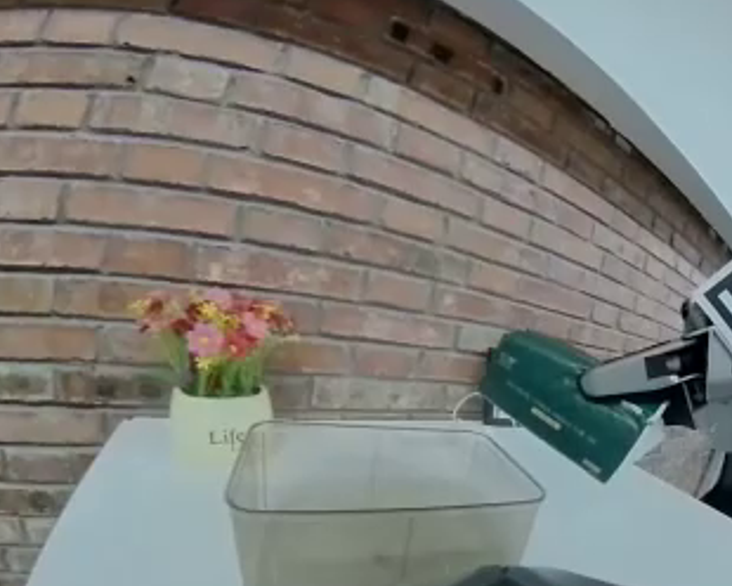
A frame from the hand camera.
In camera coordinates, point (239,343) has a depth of 38.2 cm.
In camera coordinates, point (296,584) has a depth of 18.1 cm.
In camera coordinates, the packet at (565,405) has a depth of 26.0 cm.
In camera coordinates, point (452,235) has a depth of 61.4 cm.
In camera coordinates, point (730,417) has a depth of 16.4 cm.
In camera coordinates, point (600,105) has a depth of 60.3 cm.
